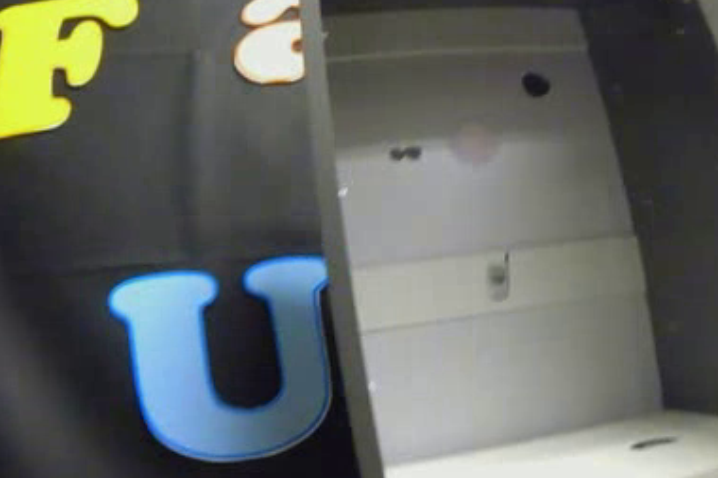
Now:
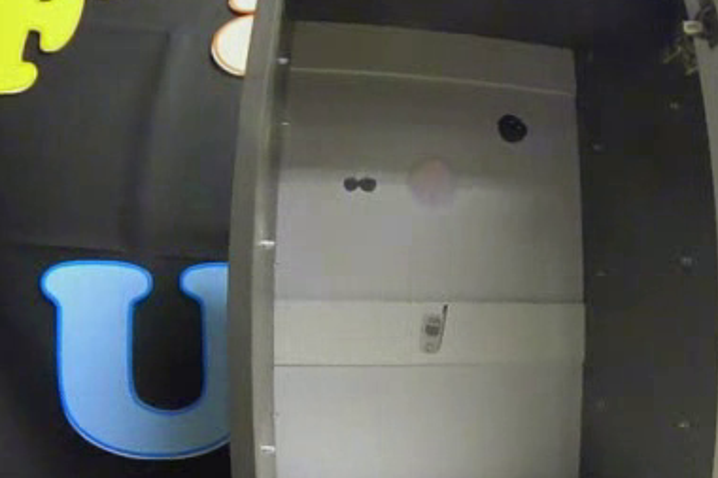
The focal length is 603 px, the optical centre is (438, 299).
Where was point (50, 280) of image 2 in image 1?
[116, 299]
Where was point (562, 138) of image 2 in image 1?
[583, 88]
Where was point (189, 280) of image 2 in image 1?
[253, 279]
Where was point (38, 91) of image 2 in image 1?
[75, 123]
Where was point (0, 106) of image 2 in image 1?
[40, 143]
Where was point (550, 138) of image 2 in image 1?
[573, 89]
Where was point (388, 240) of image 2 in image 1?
[441, 202]
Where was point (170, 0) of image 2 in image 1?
[185, 23]
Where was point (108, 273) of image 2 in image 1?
[173, 283]
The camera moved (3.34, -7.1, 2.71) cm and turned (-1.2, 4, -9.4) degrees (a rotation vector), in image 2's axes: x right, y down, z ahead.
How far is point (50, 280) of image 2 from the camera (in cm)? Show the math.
Same point in image 1: (116, 299)
Lens distortion: too large to triangulate
Estimated depth ≈ 70.3 cm
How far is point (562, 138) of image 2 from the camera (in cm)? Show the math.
Same point in image 1: (583, 88)
Lens distortion: too large to triangulate
Estimated depth ≈ 72.1 cm
